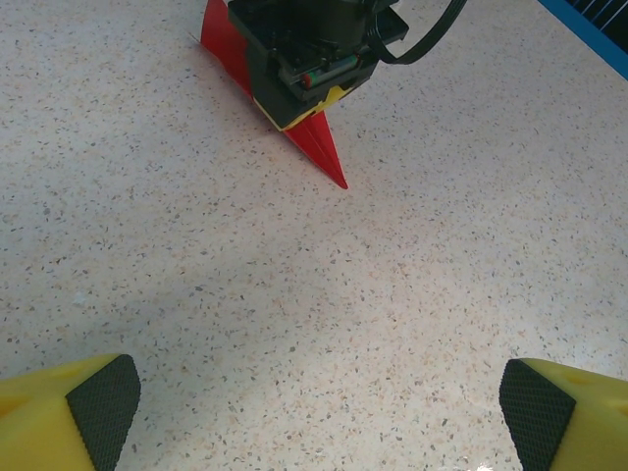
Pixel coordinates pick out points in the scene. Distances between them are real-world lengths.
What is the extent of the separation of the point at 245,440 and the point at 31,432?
18.5cm

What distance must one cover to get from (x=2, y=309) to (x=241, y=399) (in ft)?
0.506

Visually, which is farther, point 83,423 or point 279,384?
point 279,384

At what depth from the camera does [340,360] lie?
0.254 metres

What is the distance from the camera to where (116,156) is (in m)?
0.290

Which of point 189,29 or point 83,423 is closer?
point 83,423

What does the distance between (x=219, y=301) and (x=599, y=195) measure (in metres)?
0.377

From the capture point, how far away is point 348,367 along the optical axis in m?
0.253

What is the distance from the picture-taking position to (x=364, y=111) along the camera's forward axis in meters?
0.364

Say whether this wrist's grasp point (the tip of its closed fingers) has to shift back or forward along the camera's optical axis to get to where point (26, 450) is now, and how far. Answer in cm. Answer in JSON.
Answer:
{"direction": "back", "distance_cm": 3.4}

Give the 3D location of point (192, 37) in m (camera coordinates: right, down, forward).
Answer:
(-0.116, -0.189, 0.363)

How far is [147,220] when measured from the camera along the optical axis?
272 millimetres

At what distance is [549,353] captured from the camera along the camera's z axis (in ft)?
0.944

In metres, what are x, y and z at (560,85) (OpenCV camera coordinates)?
(0.294, -0.178, 0.450)

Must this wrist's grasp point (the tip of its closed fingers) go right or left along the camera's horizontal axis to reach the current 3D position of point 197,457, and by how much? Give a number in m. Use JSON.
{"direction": "left", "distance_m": 0.067}

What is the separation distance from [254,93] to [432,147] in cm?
17.7

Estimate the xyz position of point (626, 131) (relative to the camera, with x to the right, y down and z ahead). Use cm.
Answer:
(35.9, -11.8, 43.4)

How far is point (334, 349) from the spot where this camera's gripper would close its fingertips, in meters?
0.170

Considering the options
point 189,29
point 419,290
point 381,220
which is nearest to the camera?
point 419,290

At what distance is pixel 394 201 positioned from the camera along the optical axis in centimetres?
32.3

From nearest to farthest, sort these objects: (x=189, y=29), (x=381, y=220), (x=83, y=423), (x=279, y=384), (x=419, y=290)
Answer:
(x=83, y=423) < (x=279, y=384) < (x=419, y=290) < (x=381, y=220) < (x=189, y=29)

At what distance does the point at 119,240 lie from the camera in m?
0.261

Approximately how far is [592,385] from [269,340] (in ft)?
0.659

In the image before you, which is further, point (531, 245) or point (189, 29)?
point (189, 29)

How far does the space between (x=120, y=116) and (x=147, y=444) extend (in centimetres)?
24.2

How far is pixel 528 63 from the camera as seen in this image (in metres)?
0.458

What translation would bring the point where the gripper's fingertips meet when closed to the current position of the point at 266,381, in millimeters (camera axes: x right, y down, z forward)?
(-31, 58, 146)
